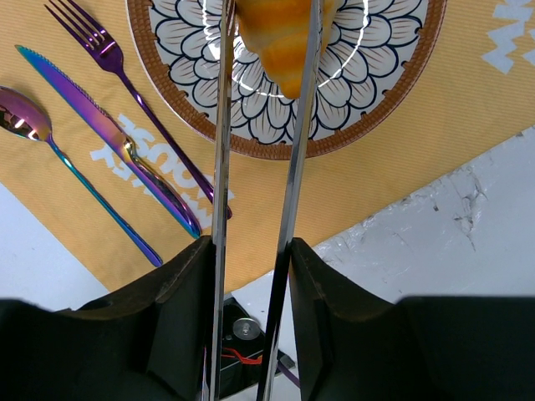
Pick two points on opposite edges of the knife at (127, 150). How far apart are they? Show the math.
Real size ≈ 20.0 cm
Edges: (34, 51), (200, 228)
Size in the image = sqrt((200 - 34)^2 + (228 - 51)^2) = 243 px
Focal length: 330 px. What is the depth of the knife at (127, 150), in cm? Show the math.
Distance from the camera = focal length * real size / size in the image = 330 * 20.0 / 243 = 27.2 cm
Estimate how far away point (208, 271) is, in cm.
13.3
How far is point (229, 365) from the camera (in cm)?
38.1
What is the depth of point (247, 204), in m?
0.301
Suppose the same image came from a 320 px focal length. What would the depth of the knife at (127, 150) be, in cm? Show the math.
Distance from the camera = focal length * real size / size in the image = 320 * 20.0 / 243 = 26.3 cm
